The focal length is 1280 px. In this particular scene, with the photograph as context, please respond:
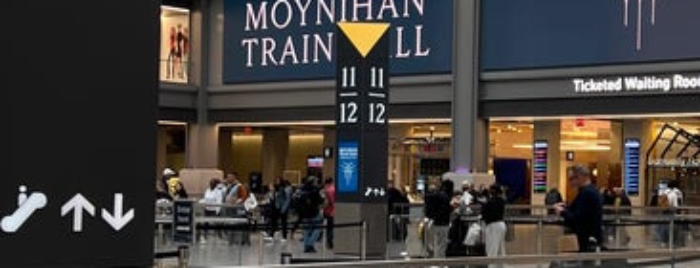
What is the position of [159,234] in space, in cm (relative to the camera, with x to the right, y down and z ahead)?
(-278, 147, 1888)

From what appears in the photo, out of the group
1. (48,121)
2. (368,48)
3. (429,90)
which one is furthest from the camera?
(429,90)

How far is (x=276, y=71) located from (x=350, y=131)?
1961 cm

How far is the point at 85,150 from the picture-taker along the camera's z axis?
15.5 ft

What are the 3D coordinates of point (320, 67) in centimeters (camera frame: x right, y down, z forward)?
(-88, -197, 3831)

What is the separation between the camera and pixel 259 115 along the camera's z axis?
40.6 meters

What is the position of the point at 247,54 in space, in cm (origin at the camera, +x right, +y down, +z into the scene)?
(-324, -252, 4093)

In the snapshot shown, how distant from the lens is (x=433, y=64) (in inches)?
1404

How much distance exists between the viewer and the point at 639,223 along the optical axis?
2164 cm

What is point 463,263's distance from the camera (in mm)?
7539

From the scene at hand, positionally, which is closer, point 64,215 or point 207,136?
point 64,215

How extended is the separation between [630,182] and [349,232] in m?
14.6

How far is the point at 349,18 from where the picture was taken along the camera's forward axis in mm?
37571

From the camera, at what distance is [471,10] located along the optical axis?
34.3m

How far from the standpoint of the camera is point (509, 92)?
3366 centimetres

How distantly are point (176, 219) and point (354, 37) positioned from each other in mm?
4396

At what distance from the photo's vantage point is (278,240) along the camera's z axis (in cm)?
2334

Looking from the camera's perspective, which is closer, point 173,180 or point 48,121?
point 48,121

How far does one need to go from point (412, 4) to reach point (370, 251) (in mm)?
17056

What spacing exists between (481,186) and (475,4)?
555 centimetres

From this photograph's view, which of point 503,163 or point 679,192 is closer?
point 679,192

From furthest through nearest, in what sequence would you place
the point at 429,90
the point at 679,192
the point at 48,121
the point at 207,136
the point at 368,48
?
the point at 207,136 > the point at 429,90 > the point at 679,192 > the point at 368,48 > the point at 48,121

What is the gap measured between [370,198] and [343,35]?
267cm
